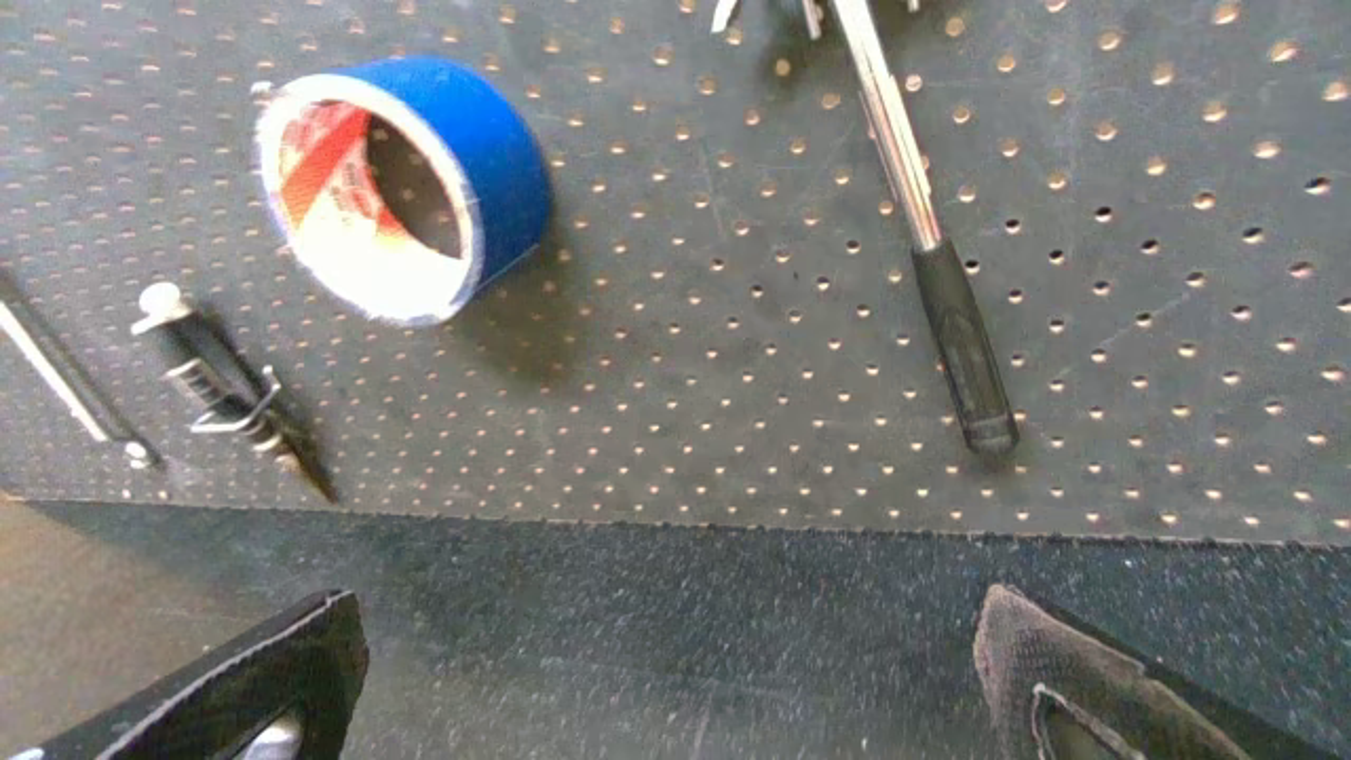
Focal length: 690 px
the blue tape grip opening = 100mm
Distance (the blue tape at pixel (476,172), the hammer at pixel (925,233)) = 151mm
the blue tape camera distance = 231mm
